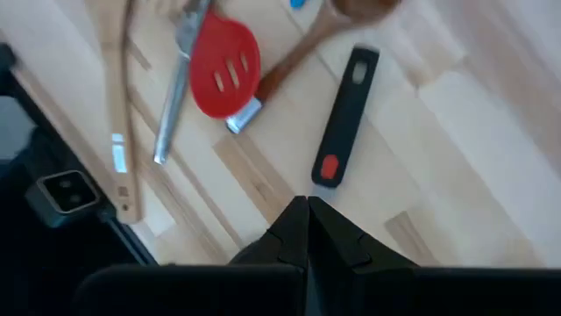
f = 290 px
The black turner has a depth from the camera of 23 centimetres.
The longest side of the black turner is approximately 12 centimetres.
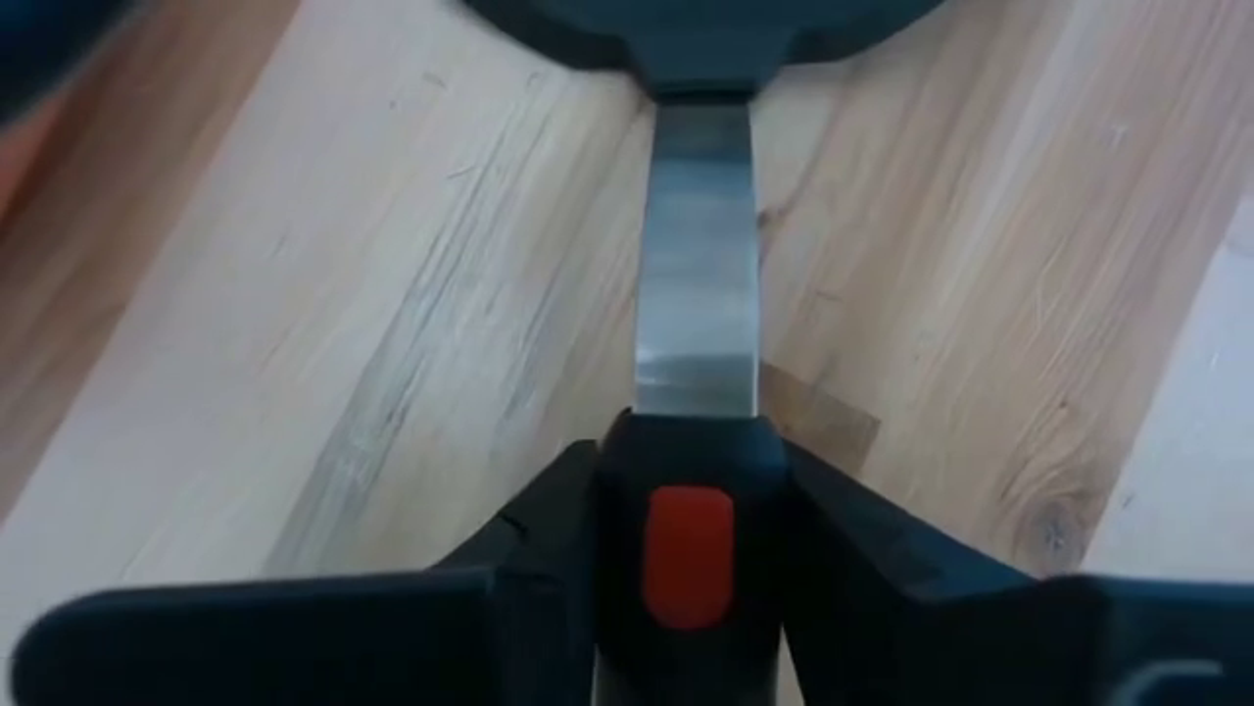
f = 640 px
The red inset has a depth from the camera of 8 centimetres.
The longest side of the red inset is approximately 2 centimetres.
